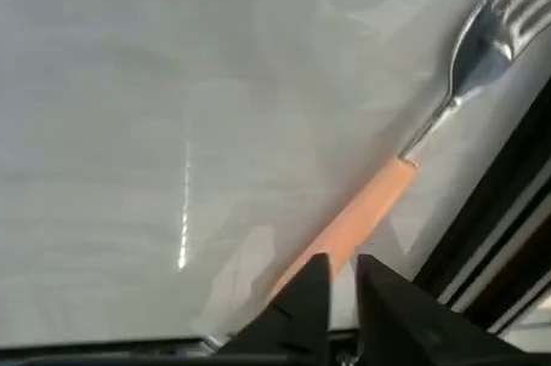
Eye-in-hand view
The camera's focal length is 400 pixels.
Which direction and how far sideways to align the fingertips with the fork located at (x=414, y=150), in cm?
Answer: Right by 1.9cm
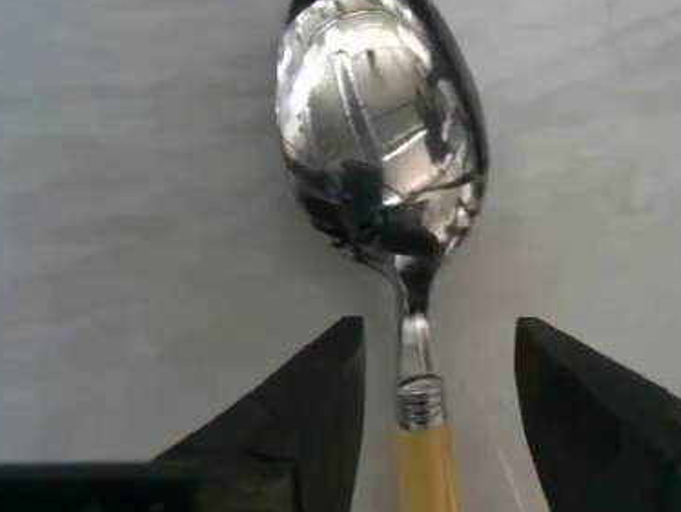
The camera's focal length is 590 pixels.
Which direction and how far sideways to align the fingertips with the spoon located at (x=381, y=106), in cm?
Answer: Left by 1.1cm
